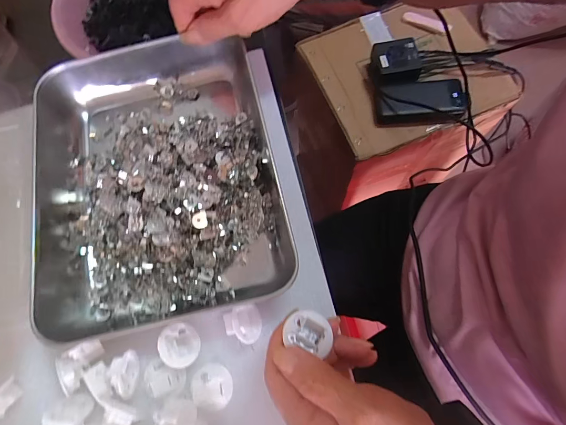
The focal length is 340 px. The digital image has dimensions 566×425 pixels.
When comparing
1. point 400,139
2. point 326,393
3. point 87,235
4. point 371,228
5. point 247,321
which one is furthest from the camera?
point 400,139

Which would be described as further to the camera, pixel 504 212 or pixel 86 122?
pixel 86 122

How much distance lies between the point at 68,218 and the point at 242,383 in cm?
21.7

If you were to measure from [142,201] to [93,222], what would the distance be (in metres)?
0.06

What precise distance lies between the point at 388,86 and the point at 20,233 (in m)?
0.59

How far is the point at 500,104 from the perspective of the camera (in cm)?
64.1

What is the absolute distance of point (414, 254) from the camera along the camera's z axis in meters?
0.40

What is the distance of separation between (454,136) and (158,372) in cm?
66.6

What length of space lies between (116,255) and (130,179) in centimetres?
6.6

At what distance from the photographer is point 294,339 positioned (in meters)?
0.23

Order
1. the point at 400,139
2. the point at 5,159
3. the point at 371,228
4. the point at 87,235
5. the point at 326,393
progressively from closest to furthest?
the point at 326,393 < the point at 87,235 < the point at 5,159 < the point at 371,228 < the point at 400,139

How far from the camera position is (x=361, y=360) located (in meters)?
0.24

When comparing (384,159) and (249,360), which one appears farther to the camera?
(384,159)

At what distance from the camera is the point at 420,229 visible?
16.54 inches

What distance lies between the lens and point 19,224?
1.022 feet

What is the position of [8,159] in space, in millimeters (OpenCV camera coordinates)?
(-272, -52, 334)

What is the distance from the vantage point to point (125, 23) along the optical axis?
1.182 ft

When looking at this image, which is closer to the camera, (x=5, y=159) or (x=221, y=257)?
(x=221, y=257)

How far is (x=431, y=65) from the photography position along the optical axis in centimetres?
65.5

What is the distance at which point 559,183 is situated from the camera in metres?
0.24

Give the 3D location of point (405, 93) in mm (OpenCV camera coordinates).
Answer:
(224, -218, 619)

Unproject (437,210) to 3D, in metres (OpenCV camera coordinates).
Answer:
(0.187, -0.003, 0.409)

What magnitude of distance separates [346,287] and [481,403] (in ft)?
0.84
